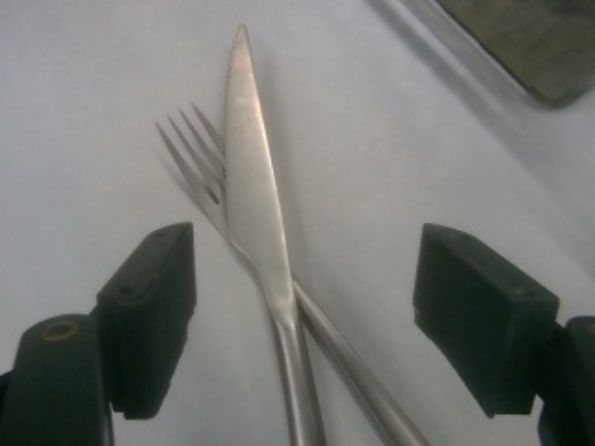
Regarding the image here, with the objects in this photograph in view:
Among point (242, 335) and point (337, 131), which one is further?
point (337, 131)

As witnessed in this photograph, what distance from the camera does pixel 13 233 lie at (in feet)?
0.561

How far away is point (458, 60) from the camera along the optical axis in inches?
7.23

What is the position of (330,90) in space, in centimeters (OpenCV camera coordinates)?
(1.4, -6.0, 18.3)

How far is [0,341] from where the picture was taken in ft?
0.518

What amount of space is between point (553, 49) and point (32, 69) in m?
0.240

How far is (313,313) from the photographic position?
152mm

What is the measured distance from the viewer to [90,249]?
16.7 cm

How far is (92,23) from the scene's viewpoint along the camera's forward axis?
0.660 feet

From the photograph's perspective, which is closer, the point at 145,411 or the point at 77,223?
the point at 145,411

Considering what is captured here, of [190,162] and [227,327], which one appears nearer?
[227,327]

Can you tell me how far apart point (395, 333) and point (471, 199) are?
62 millimetres

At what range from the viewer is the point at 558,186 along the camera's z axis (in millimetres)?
166

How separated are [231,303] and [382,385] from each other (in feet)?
0.207

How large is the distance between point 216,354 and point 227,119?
0.324 feet

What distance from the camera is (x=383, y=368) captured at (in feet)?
0.492

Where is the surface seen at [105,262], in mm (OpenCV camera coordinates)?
(-81, 17, 165)
